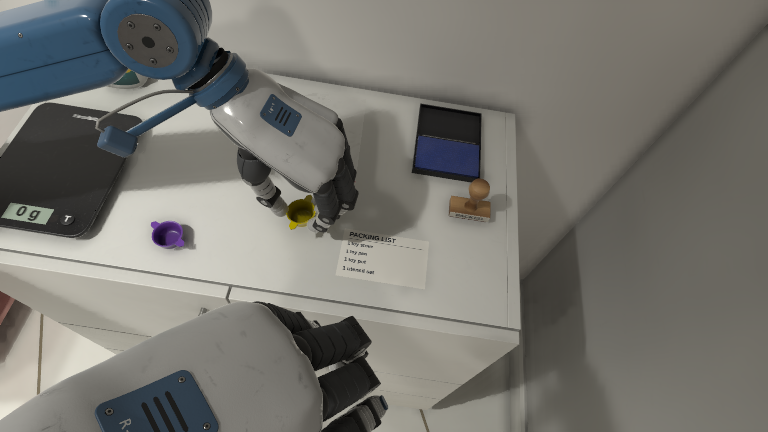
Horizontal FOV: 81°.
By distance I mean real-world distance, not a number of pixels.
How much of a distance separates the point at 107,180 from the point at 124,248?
0.359 feet

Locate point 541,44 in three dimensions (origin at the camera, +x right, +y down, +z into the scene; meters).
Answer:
(0.243, -0.264, 0.691)

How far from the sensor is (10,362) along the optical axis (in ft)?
4.14

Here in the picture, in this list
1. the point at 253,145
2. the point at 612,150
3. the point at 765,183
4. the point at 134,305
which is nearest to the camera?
the point at 253,145

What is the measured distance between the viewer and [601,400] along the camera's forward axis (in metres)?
0.88

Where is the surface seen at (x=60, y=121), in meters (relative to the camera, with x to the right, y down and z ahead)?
(-0.500, -0.146, 0.694)

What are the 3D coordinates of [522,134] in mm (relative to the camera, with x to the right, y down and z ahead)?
(267, -157, 865)

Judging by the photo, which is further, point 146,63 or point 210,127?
point 210,127

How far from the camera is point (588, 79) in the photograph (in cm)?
73.6

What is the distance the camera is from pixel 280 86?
1.645 ft

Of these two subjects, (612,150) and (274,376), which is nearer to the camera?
(274,376)

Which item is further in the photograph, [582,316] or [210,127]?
[582,316]

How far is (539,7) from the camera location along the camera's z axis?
640 mm

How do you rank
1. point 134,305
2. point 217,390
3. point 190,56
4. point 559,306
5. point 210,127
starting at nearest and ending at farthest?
point 217,390
point 190,56
point 134,305
point 210,127
point 559,306

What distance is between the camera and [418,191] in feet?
2.34

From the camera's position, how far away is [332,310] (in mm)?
605

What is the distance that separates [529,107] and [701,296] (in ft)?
1.32

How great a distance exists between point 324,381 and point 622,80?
70.7 centimetres

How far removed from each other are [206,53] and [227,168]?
0.28 m

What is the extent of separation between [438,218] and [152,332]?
57.6cm

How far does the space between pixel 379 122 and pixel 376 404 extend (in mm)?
545

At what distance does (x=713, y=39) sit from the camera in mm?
648

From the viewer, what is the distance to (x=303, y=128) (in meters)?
0.49
